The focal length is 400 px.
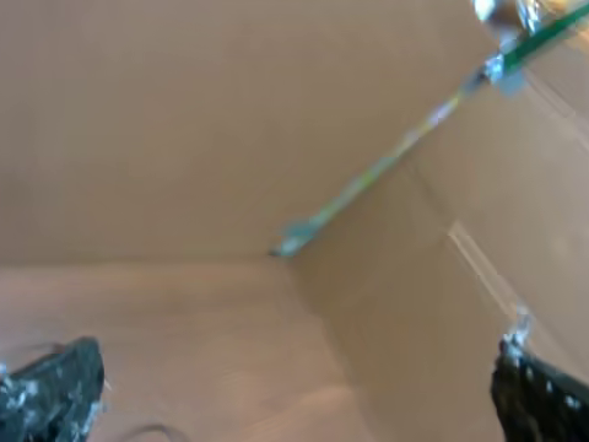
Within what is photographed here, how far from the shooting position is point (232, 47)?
519mm

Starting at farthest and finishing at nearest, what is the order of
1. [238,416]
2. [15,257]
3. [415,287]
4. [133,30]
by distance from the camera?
[415,287] > [238,416] > [15,257] > [133,30]

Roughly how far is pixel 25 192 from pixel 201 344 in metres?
0.419

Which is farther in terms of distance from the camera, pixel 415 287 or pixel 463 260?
pixel 415 287

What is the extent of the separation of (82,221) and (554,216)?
86.4 centimetres

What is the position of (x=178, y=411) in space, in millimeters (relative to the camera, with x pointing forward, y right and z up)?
(677, -197, -324)

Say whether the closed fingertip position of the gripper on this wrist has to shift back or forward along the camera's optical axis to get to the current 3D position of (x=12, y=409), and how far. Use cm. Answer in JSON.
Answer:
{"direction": "back", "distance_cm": 2.8}

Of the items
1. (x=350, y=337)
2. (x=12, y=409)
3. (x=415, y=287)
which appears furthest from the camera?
(x=350, y=337)

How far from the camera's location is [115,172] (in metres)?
0.601

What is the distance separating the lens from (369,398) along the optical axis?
999 mm

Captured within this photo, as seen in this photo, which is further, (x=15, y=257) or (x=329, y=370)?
(x=329, y=370)

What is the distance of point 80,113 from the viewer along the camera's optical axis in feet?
1.620

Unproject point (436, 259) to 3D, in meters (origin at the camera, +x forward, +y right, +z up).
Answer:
(0.913, 0.327, -0.089)

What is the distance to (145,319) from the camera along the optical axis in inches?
29.40

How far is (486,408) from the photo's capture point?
0.828 m

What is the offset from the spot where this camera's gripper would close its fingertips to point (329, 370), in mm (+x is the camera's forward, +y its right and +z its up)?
(903, 87, -340)

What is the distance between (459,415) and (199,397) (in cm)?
56.3

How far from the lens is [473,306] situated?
2.812ft

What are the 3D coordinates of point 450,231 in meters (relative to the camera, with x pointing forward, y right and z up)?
(0.896, 0.355, -0.024)

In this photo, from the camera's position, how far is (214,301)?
0.892 meters

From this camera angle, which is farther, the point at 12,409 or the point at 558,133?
the point at 558,133

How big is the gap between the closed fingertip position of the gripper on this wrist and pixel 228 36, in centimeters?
49.4

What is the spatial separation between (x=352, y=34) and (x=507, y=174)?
18.34 inches

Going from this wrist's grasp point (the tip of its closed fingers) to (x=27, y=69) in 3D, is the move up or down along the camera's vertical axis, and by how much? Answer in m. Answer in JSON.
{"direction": "up", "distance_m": 0.194}

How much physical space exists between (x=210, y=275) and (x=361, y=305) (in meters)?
0.391

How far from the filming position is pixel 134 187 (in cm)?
64.6

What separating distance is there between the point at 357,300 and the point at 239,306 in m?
0.309
